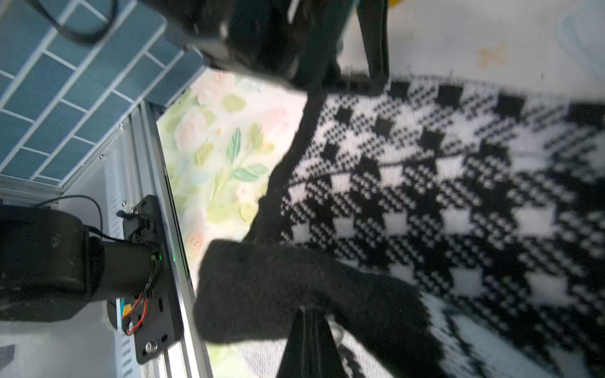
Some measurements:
Input: Depth reading at the spot at (393, 163)? Answer in a sentence.
Output: The depth is 179 millimetres.
Input: Which has the larger depth value, the spot at (78, 293) or the long black-and-white knitted scarf seen at (425, 196)? Answer in a sentence.
Output: The spot at (78, 293) is deeper.
Input: please estimate depth for the spot at (215, 100)
Tell me briefly.
Output: Depth: 316 millimetres.
